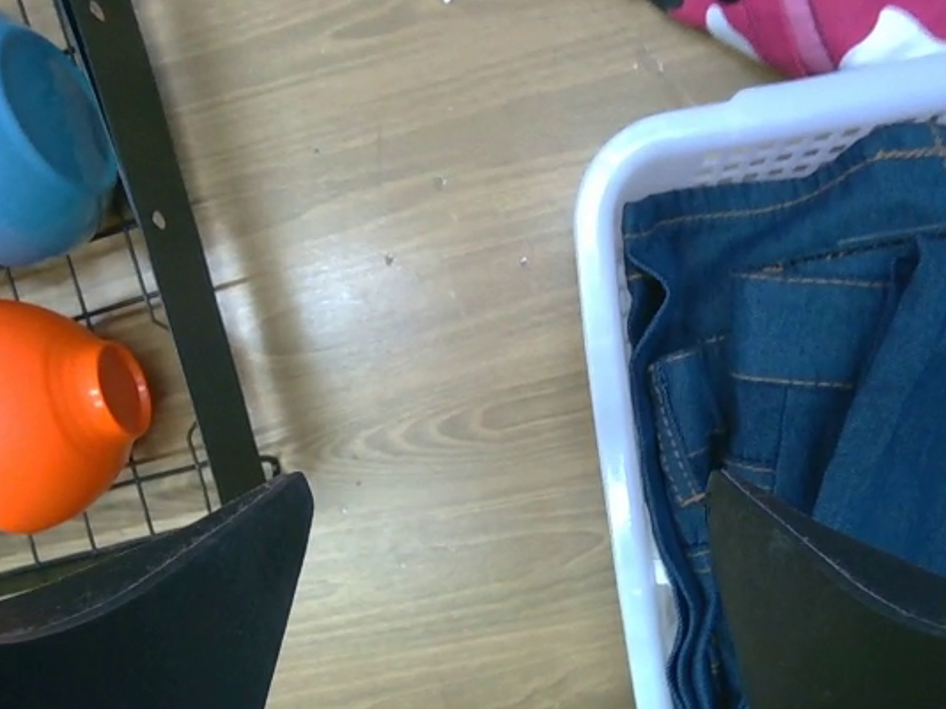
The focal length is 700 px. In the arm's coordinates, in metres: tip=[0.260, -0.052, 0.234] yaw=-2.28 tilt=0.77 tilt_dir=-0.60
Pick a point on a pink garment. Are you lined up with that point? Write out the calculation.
Pink garment: at (801, 20)
Where the gripper would land if it went straight down: (563, 391)
Gap right in the picture ≈ 0.105 m
Gap up in the picture ≈ 0.164 m
Picture right, in the arm's axes = (cos(yaw), sin(yaw)) = (cos(-2.28), sin(-2.28)) = (-0.651, -0.759)
Picture up, in the arm's axes = (-sin(yaw), cos(yaw)) = (0.759, -0.651)
Move = gap right · picture right + gap up · picture up = 0.105 · (-0.651, -0.759) + 0.164 · (0.759, -0.651) = (0.056, -0.186) m
Target = tip + move = (0.260, -0.052) + (0.056, -0.186) = (0.316, -0.238) m
Length of the move = √(0.056² + (-0.186)²) = 0.194 m
Lined up (within 0.02 m)? 0.194 ≥ 0.02, so no
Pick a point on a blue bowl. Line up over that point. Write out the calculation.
Blue bowl: at (38, 158)
Where the gripper would land if it went straight down: (563, 391)
Gap right in the picture ≈ -0.214 m
Gap up in the picture ≈ 0.107 m
Picture right, in the arm's axes = (cos(yaw), sin(yaw)) = (cos(-2.28), sin(-2.28)) = (-0.651, -0.759)
Picture up, in the arm's axes = (-sin(yaw), cos(yaw)) = (0.759, -0.651)
Move = gap right · picture right + gap up · picture up = -0.214 · (-0.651, -0.759) + 0.107 · (0.759, -0.651) = (0.221, 0.093) m
Target = tip + move = (0.260, -0.052) + (0.221, 0.093) = (0.481, 0.041) m
Length of the move = √(0.221² + 0.093²) = 0.240 m
Lined up to begin with (within 0.02 m)? 0.240 ≥ 0.02, so no
